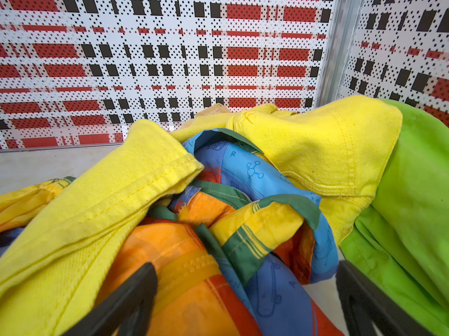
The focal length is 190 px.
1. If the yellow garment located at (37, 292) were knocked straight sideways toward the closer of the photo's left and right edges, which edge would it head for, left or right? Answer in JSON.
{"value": "left"}
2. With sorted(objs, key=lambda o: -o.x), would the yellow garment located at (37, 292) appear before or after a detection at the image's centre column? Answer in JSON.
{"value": "after"}
